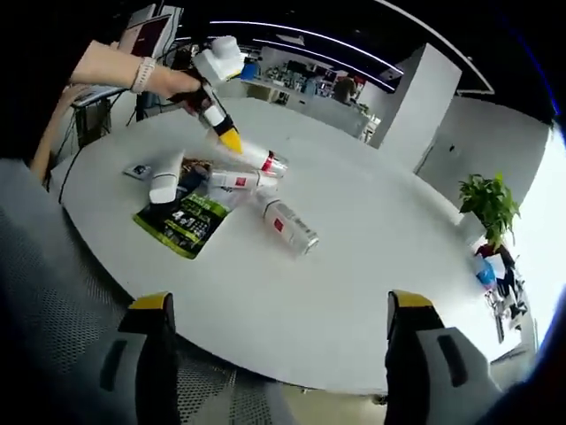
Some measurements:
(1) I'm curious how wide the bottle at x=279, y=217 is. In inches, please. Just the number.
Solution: 1.5
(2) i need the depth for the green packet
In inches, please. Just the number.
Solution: 8.5
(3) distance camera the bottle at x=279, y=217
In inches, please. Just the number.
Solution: 9.8
